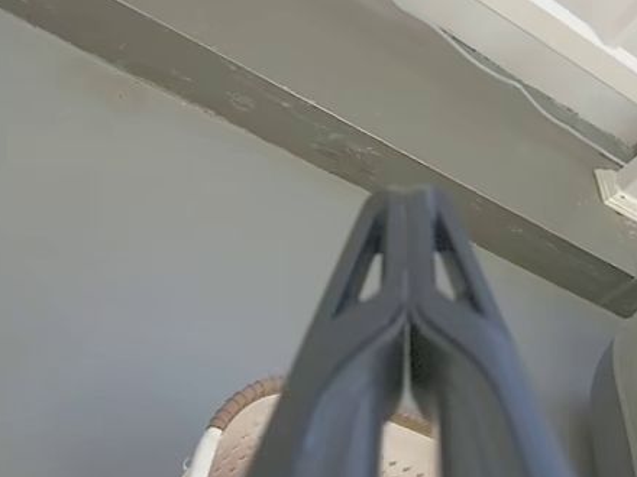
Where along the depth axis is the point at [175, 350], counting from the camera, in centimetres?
57.8 cm
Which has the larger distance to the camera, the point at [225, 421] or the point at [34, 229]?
the point at [34, 229]
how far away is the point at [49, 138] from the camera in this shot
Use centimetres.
62.7 cm
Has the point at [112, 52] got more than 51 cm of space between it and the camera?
yes
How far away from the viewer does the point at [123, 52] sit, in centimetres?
70.0 cm
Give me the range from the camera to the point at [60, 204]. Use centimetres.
59.7 cm
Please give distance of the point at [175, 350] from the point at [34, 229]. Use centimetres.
14.5 cm
